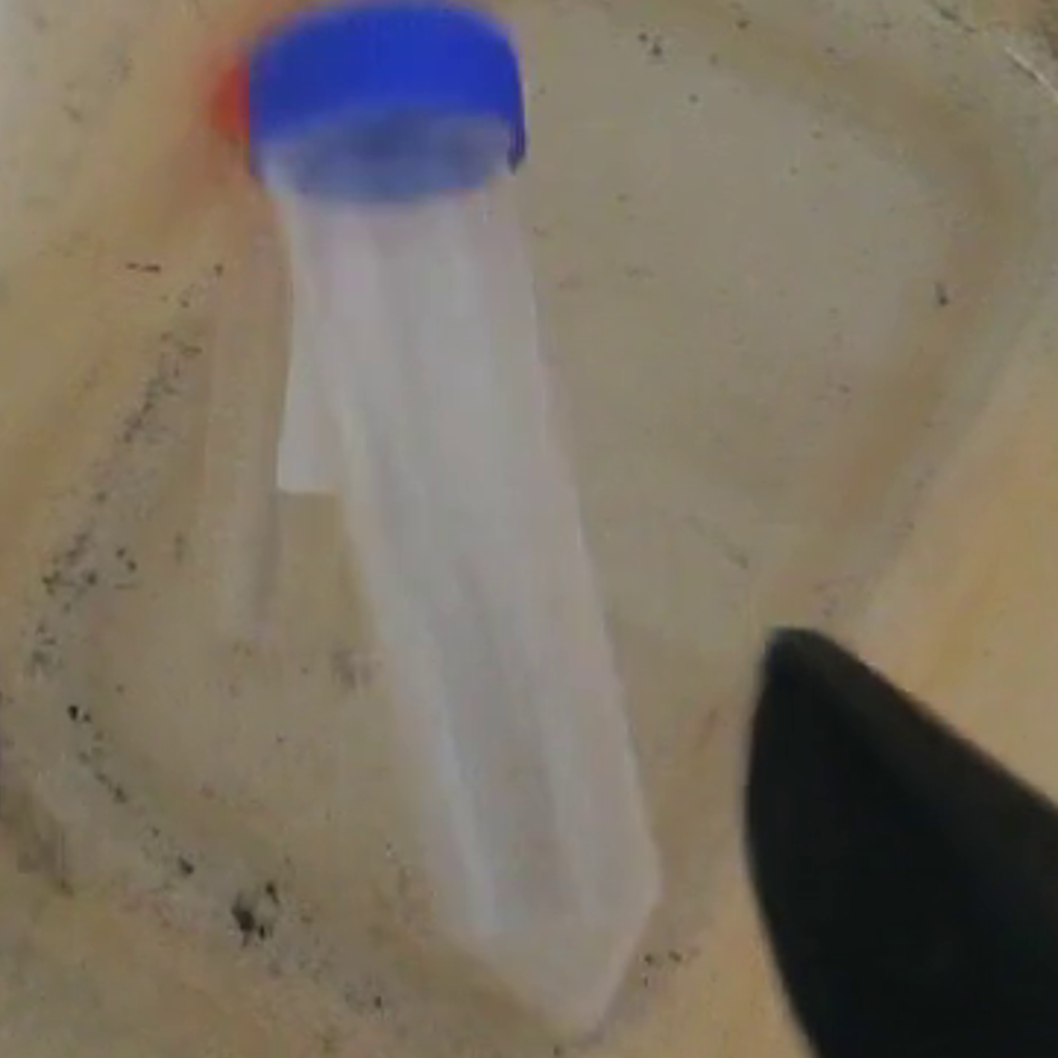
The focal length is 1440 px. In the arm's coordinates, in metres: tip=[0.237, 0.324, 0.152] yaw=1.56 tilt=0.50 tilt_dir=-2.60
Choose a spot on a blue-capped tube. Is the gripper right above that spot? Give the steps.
Blue-capped tube: pixel (449, 590)
Where the gripper would land: (597, 575)
Offset right in the picture ≈ -0.027 m
Offset up in the picture ≈ -0.004 m
Picture right, in the arm's axes = (cos(yaw), sin(yaw)) = (cos(1.56), sin(1.56)) = (0.011, 1.000)
Picture up, in the arm's axes = (-sin(yaw), cos(yaw)) = (-1.000, 0.011)
Move = offset right × picture right + offset up × picture up = -0.027 × (0.011, 1.000) + (-0.004) × (-1.000, 0.011) = (0.004, -0.027) m
Target = tip + move = (0.237, 0.324) + (0.004, -0.027) = (0.241, 0.297) m
Length of the move = √(0.004² + (-0.027)²) = 0.027 m
Lined up (within 0.02 m)? 0.027 ≥ 0.02, so no
